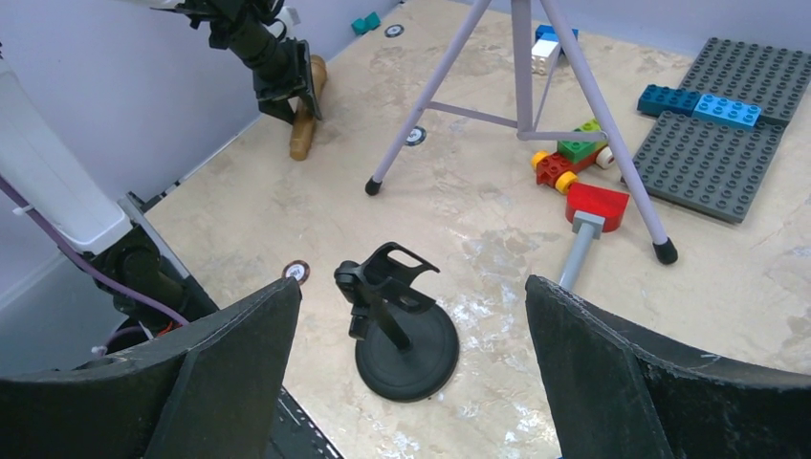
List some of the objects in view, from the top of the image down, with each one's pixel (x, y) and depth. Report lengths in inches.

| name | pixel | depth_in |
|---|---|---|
| white toy brick | [542, 51] | 24.9 |
| gray building block baseplate | [771, 78] | 20.3 |
| blue toy brick | [655, 99] | 20.9 |
| teal toy brick | [722, 111] | 19.4 |
| gray metal tripod | [526, 126] | 20.4 |
| small round marker disc | [416, 137] | 25.0 |
| green toy brick | [575, 151] | 19.4 |
| gray building block baseplate | [712, 169] | 18.4 |
| red toy car | [555, 170] | 20.0 |
| red and gray toy hammer | [592, 211] | 18.1 |
| black round-base stand | [415, 373] | 16.8 |

